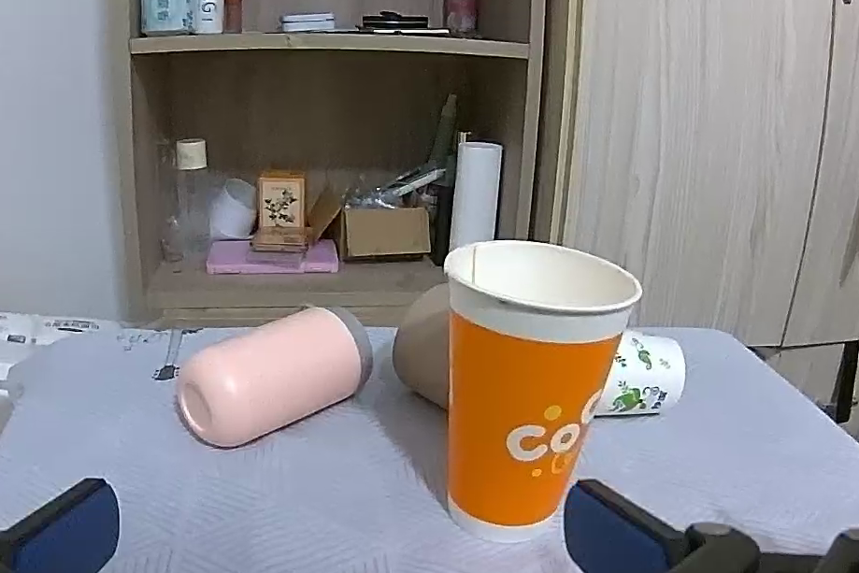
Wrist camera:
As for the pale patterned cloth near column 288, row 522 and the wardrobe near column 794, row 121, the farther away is the wardrobe.
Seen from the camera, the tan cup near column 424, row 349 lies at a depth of 42.7 cm.
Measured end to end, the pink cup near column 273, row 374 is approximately 12.6 cm.
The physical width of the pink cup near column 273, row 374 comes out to 6.2 cm.
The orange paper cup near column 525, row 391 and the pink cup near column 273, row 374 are 15.9 cm apart.
